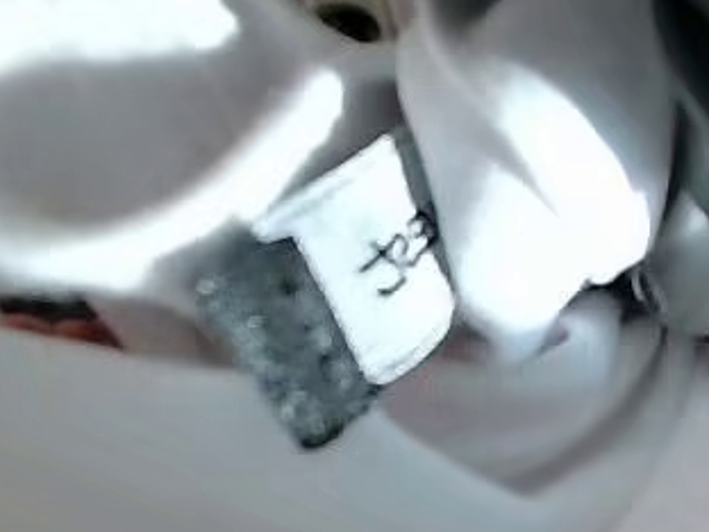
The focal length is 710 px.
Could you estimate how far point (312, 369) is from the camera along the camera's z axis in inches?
3.20

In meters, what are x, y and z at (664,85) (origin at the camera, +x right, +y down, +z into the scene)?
(0.032, -0.019, 0.070)

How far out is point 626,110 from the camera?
71 millimetres

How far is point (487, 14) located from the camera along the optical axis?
7.2 centimetres

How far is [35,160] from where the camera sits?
3.83 inches

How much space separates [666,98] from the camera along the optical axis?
7.1cm

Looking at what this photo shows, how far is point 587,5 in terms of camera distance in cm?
6.9

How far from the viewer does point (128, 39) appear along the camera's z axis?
0.10m

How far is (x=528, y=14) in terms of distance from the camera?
6.9cm

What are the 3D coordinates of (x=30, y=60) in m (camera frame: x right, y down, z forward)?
(-0.038, -0.025, 0.097)

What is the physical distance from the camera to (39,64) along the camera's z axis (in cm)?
9.7
